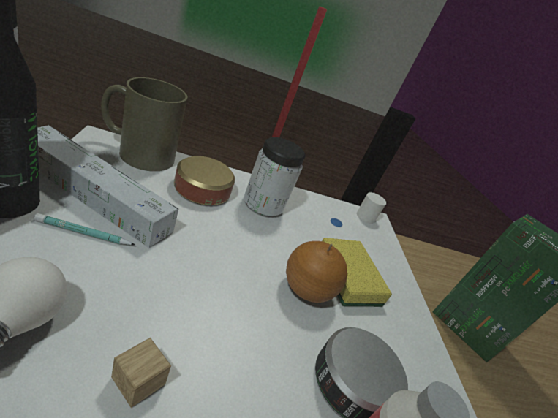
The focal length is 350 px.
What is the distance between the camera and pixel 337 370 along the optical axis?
31.7 cm

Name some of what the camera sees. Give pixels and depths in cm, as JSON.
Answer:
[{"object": "pen", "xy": [80, 229], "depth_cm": 38.3}, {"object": "mug", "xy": [148, 122], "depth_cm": 47.7}, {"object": "box", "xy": [104, 188], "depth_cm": 40.1}]

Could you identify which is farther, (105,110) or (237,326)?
(105,110)

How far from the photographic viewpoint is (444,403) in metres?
0.233

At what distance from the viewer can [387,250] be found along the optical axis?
0.570 meters

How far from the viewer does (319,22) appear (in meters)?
1.969

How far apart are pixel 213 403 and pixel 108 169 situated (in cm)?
29.2

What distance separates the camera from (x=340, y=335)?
13.78 inches

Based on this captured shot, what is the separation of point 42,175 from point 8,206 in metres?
0.086

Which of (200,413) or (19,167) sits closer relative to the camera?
(200,413)

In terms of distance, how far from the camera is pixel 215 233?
1.515 feet

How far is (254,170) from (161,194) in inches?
5.28

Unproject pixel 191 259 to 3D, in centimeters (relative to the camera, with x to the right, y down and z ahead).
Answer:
(-10.1, 5.9, 41.2)

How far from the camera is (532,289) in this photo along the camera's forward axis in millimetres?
393

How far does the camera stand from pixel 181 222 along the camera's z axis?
1.497 feet

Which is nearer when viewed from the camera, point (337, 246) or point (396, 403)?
point (396, 403)

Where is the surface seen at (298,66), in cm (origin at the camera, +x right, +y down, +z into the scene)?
(11.9, -85.9, 210.3)

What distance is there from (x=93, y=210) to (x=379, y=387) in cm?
36.4
